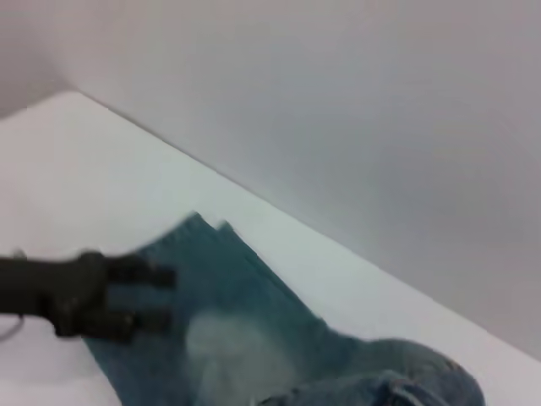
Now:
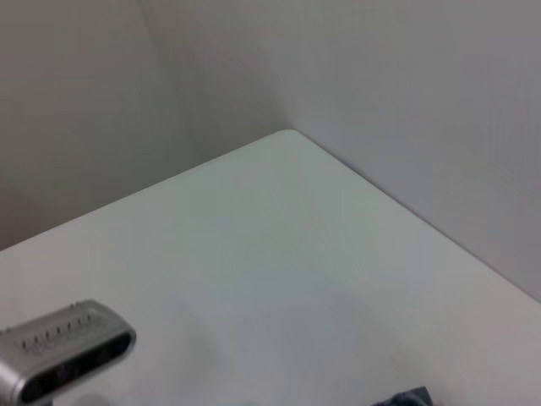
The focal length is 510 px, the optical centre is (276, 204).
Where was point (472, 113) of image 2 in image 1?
[207, 52]
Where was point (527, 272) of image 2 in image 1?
[269, 183]
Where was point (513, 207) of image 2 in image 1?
[249, 130]
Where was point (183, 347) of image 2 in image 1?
out of view
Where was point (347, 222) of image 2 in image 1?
[127, 166]
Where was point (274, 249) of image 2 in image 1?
[55, 197]
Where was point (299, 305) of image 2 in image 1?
[82, 242]
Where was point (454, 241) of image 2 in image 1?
[218, 170]
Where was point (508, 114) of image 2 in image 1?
[230, 50]
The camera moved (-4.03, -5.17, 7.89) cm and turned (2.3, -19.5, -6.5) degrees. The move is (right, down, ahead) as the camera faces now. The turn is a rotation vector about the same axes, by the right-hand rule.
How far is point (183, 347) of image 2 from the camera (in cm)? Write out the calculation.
Match in image 1: out of view, so can't triangulate
Depth by eye ≈ 51.9 cm
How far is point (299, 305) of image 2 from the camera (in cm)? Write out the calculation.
Match in image 1: (82, 242)
Lens distortion: small
Corrected for the turn = (82, 242) rotated by (-2.3, 19.5, 6.5) degrees = (260, 248)
Shift in y = 248 − 305 = -57 px
Pixels from centre = 248 − 204 = 44 px
Depth = (focal length × move down − pixels from centre × move ahead) / shift = (510 × (-5.17) − 44 × 7.89) / (-57) = (-2636.7 − 347.16) / (-57) = -2983.86 / (-57) = 52.3 cm
